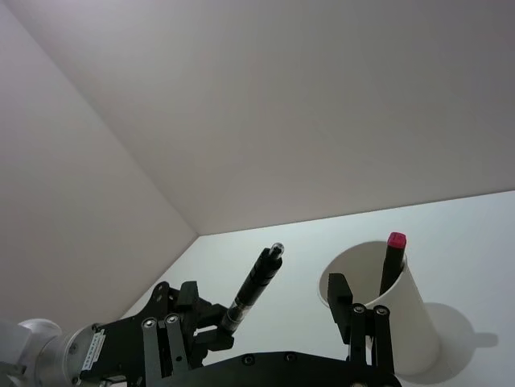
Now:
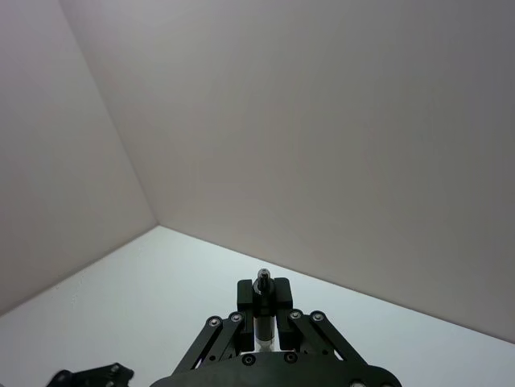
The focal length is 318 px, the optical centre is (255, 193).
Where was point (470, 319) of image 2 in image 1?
[508, 186]
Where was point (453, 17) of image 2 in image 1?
out of view
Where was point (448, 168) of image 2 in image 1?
[440, 40]
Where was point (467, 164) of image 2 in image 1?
[457, 29]
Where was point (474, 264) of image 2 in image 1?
[493, 126]
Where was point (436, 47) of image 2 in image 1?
out of view
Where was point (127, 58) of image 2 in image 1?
[129, 68]
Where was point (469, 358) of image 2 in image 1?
out of view
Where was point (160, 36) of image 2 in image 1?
[153, 33]
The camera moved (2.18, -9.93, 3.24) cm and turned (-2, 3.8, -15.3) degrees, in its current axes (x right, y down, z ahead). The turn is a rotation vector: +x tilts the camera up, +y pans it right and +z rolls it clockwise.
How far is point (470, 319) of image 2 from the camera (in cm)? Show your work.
Match in image 1: (508, 186)
Lens distortion: small
With the camera's turn undone = (508, 186) rotated by (2, -3.8, 15.3) degrees = (470, 237)
Disparity in y = 237 - 319 = -82 px
Pixels from centre = 237 - 193 = 44 px
Depth = (focal length * move down - pixels from centre * move ahead) / disparity = (318 * (-9.93) - 44 * 3.24) / (-82) = (-3157.74 - 142.56) / (-82) = -3300.3 / (-82) = 40.2 cm
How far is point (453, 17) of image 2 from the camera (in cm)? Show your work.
Match in image 1: out of view, so can't triangulate
Depth by eye: about 27.1 cm
